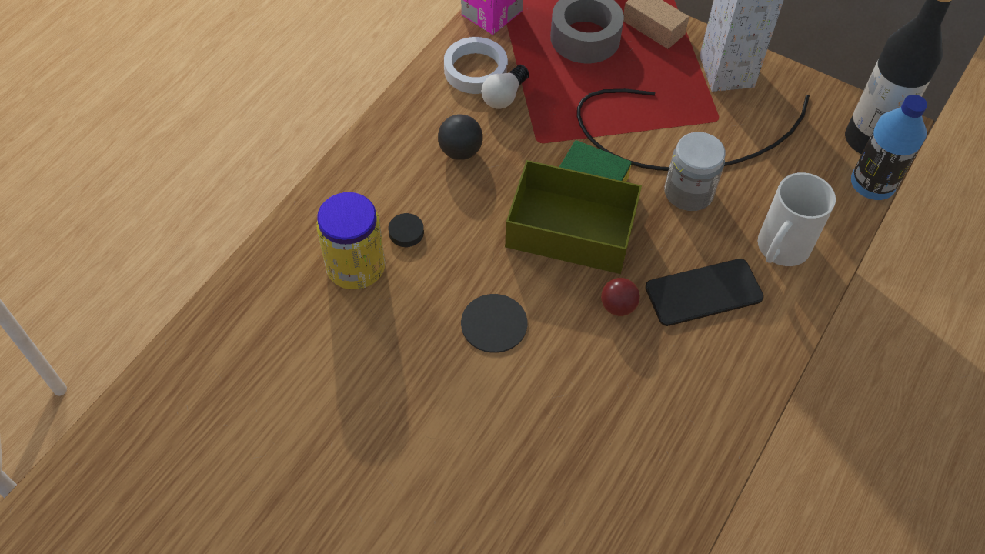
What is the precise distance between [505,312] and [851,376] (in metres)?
1.182

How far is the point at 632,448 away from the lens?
4.168 feet

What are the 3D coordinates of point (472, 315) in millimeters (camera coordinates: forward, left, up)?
(1366, 27, -52)

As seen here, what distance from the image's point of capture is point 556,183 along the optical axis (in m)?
1.460

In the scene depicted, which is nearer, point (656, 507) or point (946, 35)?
point (656, 507)

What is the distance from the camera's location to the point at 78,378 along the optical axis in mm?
2215

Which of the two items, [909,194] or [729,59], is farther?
[909,194]

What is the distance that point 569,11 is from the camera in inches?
64.68

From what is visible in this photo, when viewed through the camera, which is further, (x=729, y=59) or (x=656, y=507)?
(x=729, y=59)

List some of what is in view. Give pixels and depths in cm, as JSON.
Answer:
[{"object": "phone", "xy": [703, 292], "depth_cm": 138.7}]

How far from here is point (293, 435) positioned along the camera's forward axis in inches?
50.12

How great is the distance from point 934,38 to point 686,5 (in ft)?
2.538

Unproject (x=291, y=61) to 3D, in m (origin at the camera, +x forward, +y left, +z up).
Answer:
(2.734, 0.542, 0.579)

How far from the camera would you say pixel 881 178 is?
1447mm

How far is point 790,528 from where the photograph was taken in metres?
2.056

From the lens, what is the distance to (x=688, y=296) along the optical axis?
138.2cm

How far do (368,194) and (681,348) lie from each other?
500mm

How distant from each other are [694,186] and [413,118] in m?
0.444
